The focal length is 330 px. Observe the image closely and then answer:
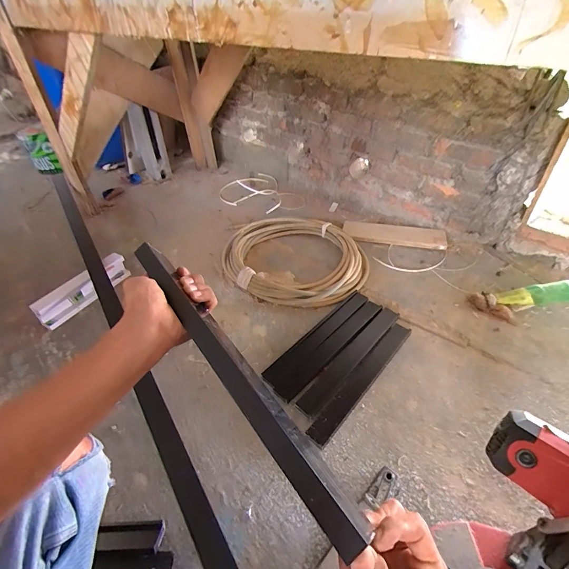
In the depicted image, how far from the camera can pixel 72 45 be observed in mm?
696

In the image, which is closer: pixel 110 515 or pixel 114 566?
pixel 114 566

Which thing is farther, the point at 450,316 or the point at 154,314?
the point at 450,316

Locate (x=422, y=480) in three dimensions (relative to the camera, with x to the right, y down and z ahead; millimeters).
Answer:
(255, 362, 605)

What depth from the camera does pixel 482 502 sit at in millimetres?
577

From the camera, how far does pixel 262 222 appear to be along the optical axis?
1.174 m

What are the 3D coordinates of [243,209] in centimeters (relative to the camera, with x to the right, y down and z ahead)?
(-16.8, -30.7, 134.9)

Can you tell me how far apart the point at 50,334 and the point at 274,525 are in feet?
2.408

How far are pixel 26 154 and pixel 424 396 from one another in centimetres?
210.3

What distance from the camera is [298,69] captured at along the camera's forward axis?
3.825 feet

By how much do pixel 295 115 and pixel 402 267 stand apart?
733mm

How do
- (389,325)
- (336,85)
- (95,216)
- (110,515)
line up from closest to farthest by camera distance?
(110,515), (389,325), (336,85), (95,216)

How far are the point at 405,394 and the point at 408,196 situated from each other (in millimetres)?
746

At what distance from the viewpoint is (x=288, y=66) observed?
1.184 metres

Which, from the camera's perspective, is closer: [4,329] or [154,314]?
[154,314]

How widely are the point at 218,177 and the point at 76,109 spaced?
702 mm

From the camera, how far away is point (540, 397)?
2.333 feet

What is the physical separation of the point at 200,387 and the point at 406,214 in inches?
37.13

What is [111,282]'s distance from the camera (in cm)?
100.5

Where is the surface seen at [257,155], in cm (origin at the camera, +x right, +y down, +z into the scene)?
(-12.6, -60.3, 152.6)

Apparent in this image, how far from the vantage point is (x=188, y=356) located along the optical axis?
2.712 feet

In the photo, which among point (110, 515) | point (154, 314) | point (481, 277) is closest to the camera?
point (154, 314)

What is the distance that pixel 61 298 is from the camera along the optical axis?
885 millimetres
